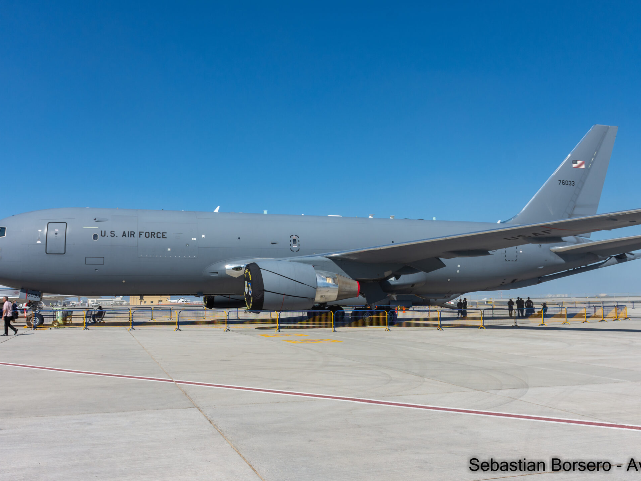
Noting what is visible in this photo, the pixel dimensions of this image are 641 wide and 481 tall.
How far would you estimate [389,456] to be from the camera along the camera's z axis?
13.1ft

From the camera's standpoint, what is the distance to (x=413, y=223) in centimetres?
2301

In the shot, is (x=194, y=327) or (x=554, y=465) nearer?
(x=554, y=465)

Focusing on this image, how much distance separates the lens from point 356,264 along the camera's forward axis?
19208 mm

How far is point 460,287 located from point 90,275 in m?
15.9

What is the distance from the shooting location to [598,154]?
2355 centimetres

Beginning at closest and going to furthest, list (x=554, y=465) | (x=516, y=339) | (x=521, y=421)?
(x=554, y=465), (x=521, y=421), (x=516, y=339)

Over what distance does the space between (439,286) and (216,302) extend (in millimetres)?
10104

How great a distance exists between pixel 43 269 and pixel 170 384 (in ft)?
43.1

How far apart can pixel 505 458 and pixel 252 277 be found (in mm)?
13457

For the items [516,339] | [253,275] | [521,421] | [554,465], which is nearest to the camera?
[554,465]

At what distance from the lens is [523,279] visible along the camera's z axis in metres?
24.3

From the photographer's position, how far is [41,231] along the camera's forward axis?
17908mm

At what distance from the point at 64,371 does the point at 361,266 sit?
12394 mm

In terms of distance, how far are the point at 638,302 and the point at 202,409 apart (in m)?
78.1

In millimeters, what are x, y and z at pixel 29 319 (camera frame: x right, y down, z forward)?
(-10839, 2949, 18823)

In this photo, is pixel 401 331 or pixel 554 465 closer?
pixel 554 465

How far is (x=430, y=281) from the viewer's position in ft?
72.7

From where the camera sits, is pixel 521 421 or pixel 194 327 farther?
pixel 194 327

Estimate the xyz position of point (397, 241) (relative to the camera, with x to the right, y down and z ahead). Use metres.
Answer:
(3.46, 0.03, 22.02)

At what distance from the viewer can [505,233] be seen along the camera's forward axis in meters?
15.7

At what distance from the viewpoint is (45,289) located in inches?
733

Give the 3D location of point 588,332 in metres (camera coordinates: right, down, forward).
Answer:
(9.15, 3.16, 16.46)
